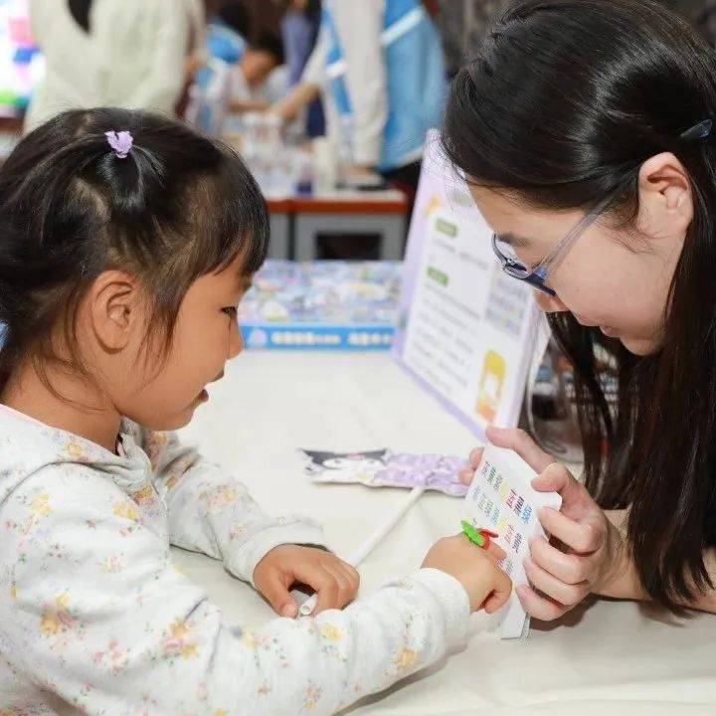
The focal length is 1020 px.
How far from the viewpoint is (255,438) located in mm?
1340

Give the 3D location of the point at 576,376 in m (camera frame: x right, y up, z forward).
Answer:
(0.24, -0.02, 1.13)

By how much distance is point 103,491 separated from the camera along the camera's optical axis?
77 cm

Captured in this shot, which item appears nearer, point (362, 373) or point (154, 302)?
point (154, 302)

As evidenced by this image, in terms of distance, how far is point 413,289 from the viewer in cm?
163

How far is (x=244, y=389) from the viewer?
1.54 metres

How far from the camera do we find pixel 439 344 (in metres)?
1.52

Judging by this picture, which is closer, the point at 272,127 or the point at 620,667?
the point at 620,667

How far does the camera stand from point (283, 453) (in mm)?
1282

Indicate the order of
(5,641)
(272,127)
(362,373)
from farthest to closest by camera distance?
1. (272,127)
2. (362,373)
3. (5,641)

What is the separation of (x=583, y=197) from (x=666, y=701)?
394mm

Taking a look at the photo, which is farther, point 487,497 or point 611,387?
point 611,387

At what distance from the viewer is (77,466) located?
783 mm

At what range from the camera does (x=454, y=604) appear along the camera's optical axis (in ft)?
2.67

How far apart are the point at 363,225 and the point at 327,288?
4.08 ft

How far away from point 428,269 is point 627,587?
0.76 m

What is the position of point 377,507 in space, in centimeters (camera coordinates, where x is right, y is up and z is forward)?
(2, -16, 112)

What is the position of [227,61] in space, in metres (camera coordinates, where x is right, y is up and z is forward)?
(-0.63, 1.43, 4.89)

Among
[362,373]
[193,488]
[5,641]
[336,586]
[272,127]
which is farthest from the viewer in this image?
[272,127]

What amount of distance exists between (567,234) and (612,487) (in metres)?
0.33

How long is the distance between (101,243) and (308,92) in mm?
3451

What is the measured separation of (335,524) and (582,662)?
13.2 inches

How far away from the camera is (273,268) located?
218 centimetres
